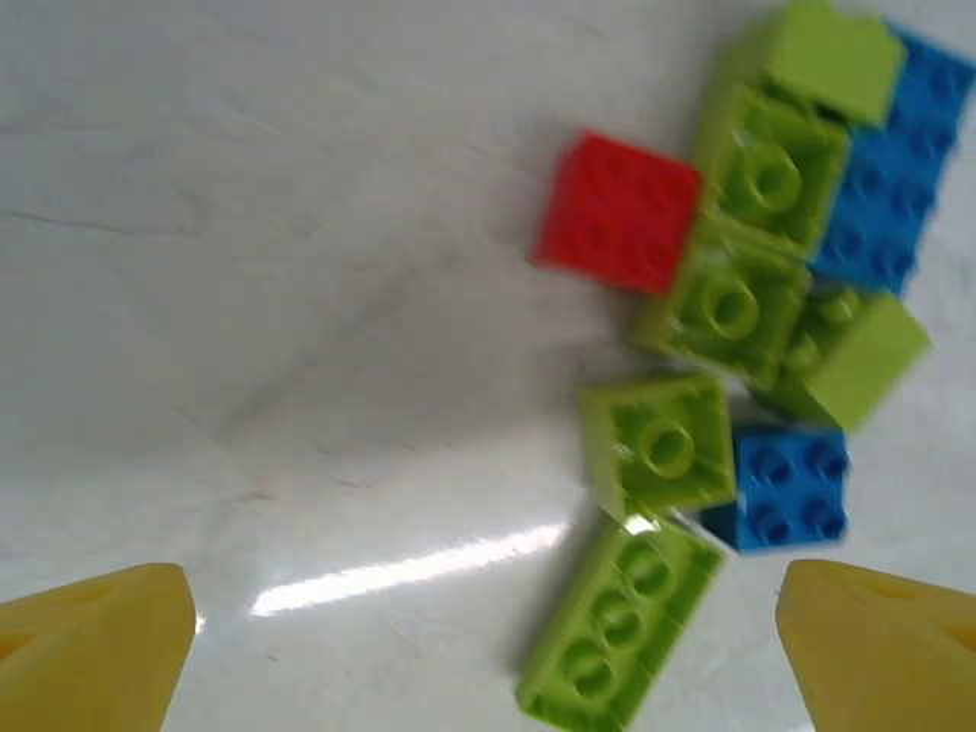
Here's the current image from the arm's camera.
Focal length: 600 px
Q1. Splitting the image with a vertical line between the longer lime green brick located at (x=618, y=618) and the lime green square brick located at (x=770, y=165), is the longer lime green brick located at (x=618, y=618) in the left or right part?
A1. left

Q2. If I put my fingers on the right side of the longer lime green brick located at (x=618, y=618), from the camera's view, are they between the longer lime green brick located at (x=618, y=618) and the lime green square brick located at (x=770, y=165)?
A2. yes

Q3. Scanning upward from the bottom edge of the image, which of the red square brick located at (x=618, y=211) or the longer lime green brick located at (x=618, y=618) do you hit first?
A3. the longer lime green brick

